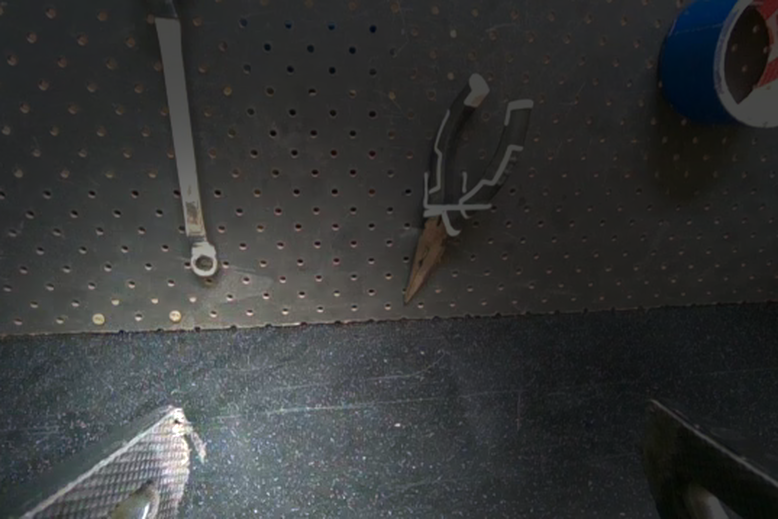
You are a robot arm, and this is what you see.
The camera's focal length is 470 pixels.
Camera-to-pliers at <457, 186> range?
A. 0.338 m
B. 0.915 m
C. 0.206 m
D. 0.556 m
A
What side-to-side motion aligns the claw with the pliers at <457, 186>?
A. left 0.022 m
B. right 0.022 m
B
